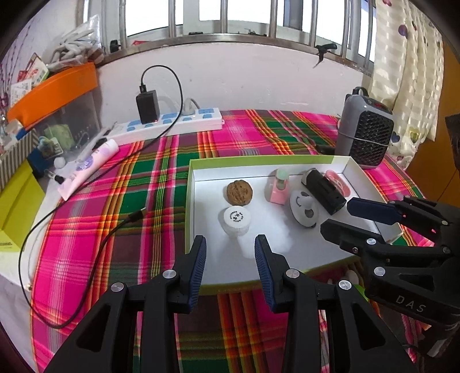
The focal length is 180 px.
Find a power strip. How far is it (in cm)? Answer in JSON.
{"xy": [205, 119], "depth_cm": 32.4}
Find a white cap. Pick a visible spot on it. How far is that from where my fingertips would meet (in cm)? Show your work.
Where the fingertips would meet: at (229, 241), depth ≈ 13.1 cm
White cap: at (237, 218), depth ≈ 16.8 cm
Forward = object depth - fingertip depth = 16.8 - 13.1 = 3.7 cm
Right of the fingertips ≈ 0.7 cm
Down from the fingertips ≈ -1.3 cm
Distance = sqrt(forward^2 + right^2 + down^2) = sqrt(3.7^2 + 0.7^2 + (-1.3)^2) = 4.0 cm
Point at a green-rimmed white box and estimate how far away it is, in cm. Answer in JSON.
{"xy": [230, 268], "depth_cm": 15.1}
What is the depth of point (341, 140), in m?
0.241
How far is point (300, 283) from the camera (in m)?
0.068
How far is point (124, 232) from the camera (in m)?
0.173
